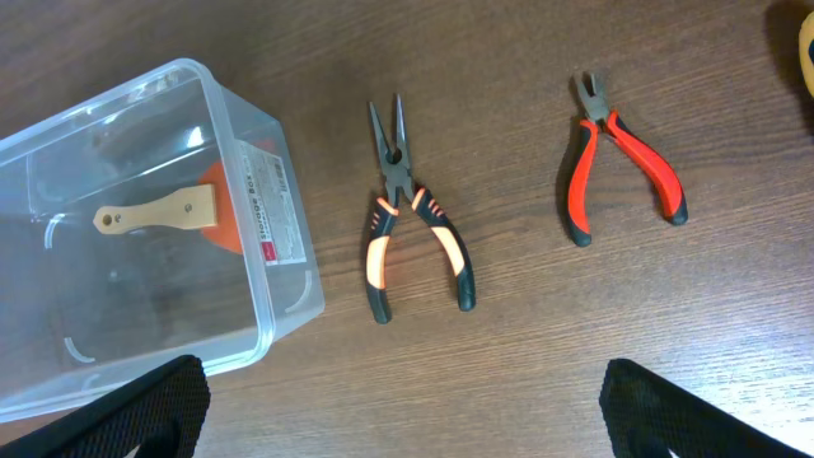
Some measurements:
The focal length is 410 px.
Prompt: Viewed in portrait after an anticlockwise quarter-turn, does the container at (136, 298) lie toward the top or bottom?
Response: Bottom.

Prompt: To extend this photo's scene beyond the red-handled pliers at (603, 116), continuing away from the gripper, should I add canvas on the left or right edge?
Response: Right.

